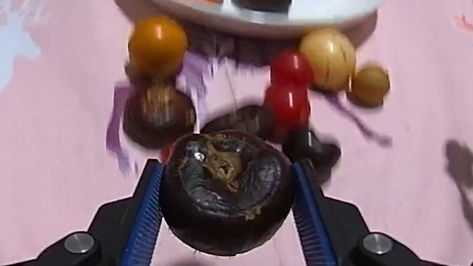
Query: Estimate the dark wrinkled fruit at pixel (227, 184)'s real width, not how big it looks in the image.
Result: Around 37 millimeters.
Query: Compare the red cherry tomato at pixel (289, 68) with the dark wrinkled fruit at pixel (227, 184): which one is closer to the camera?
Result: The dark wrinkled fruit.
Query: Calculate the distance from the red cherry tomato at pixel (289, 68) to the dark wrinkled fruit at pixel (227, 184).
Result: Around 146 millimeters.
